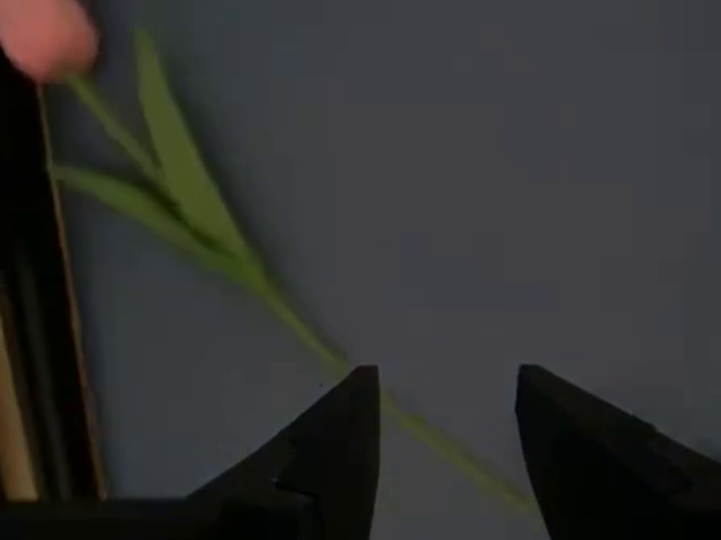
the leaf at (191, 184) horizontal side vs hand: left
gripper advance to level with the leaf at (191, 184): 0.13 m
